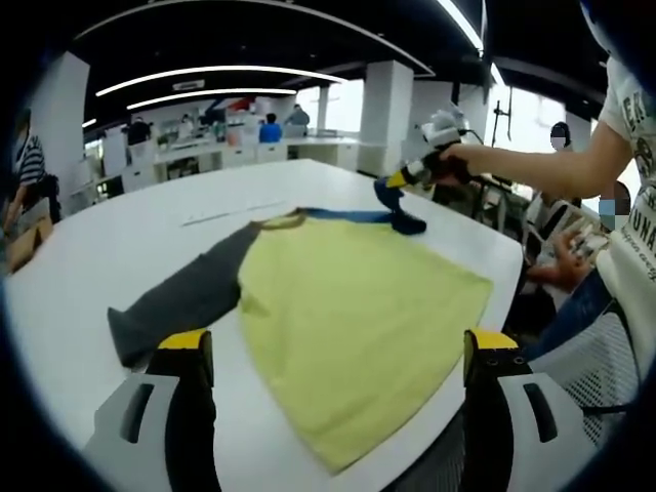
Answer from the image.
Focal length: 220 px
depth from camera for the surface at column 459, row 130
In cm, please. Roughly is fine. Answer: Around 33 cm.
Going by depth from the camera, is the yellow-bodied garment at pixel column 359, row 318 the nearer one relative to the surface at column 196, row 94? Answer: Yes.
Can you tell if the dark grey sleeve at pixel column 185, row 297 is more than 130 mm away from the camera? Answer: Yes.
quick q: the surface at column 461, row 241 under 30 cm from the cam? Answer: No.
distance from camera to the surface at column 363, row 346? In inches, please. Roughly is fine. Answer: Around 9 in.
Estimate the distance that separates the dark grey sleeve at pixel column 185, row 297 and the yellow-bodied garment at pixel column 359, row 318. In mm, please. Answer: Around 238 mm.
